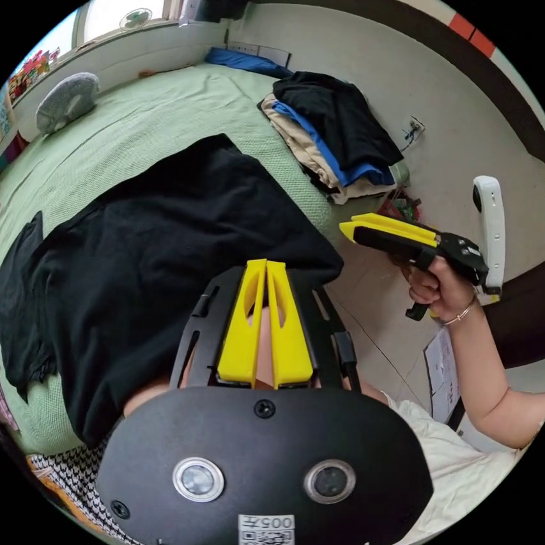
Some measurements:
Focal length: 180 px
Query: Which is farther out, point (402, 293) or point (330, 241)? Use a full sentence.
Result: Comparing point (402, 293) with point (330, 241), the object at greater depth is point (402, 293).
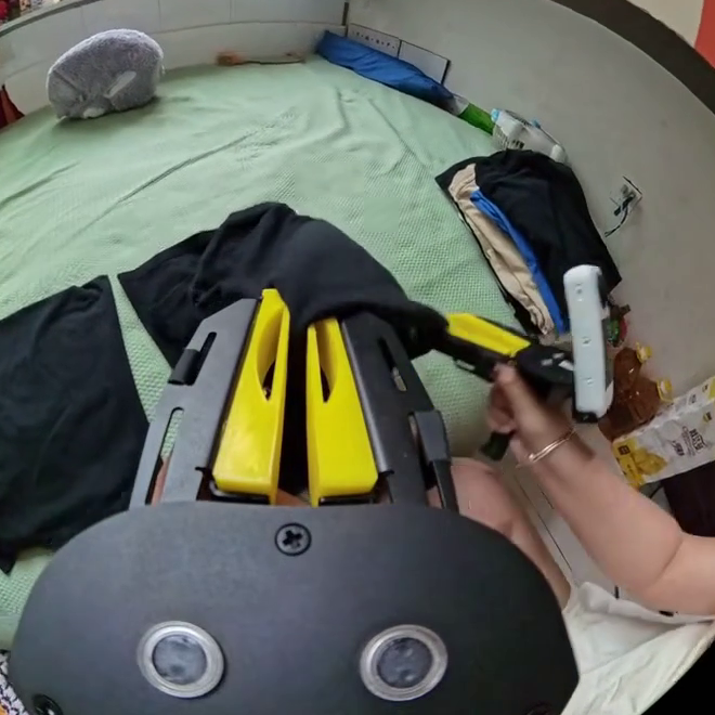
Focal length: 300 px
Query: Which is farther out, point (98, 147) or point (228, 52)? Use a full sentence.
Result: Comparing point (98, 147) with point (228, 52), the object at greater depth is point (228, 52).
